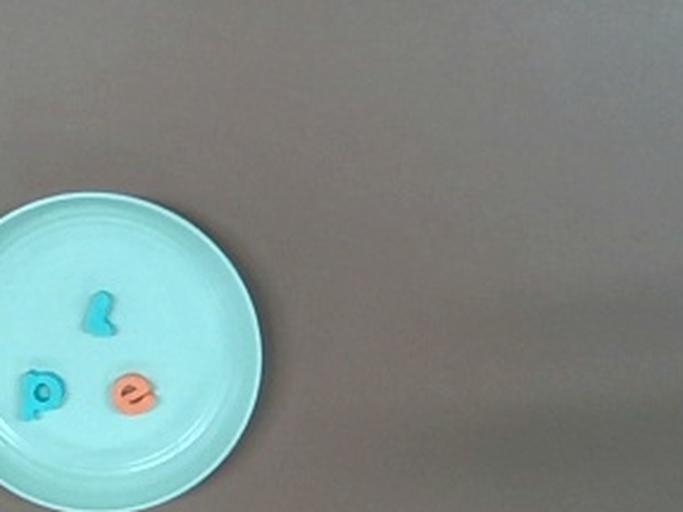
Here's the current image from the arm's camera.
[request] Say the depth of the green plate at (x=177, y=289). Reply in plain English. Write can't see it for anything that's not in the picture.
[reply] That's 55.2 centimeters.
